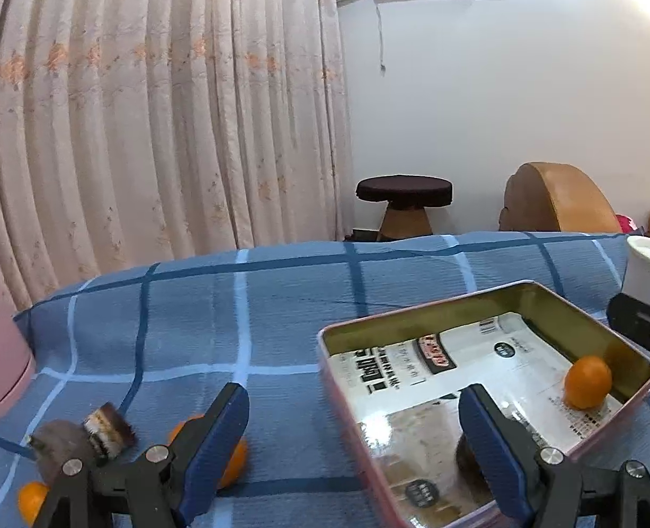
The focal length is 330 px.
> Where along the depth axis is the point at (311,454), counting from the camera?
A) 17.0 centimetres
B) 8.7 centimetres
A
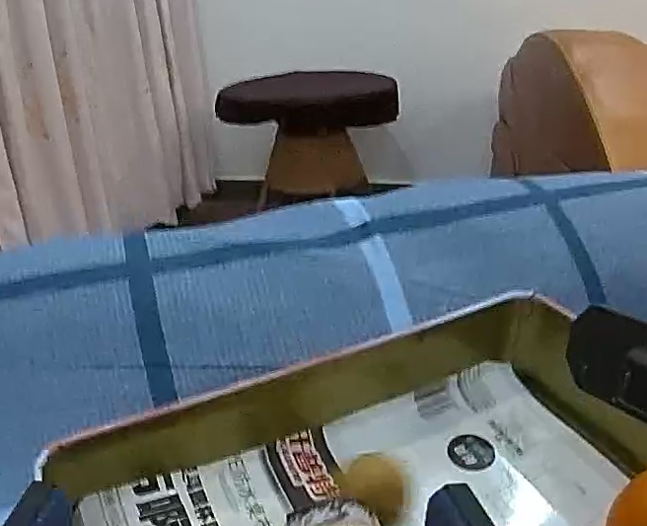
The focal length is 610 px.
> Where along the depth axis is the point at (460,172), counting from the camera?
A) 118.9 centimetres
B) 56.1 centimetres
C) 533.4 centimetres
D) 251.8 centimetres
D
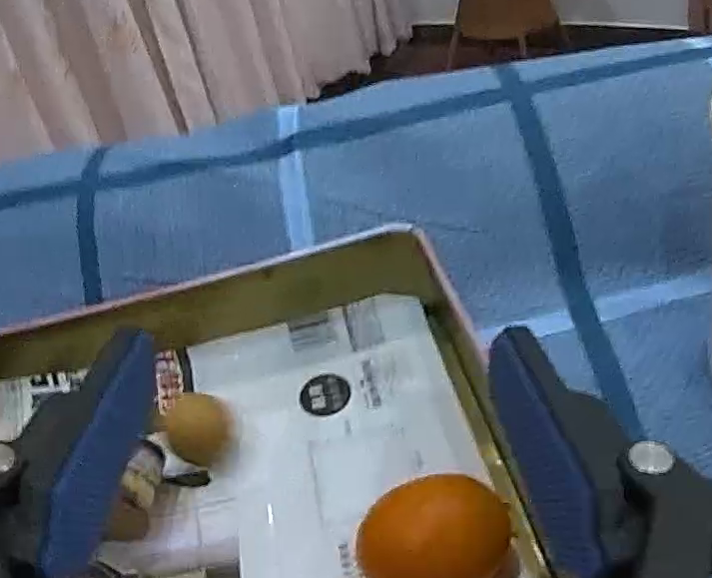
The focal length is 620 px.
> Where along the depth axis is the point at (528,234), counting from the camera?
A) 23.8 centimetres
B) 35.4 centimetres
A
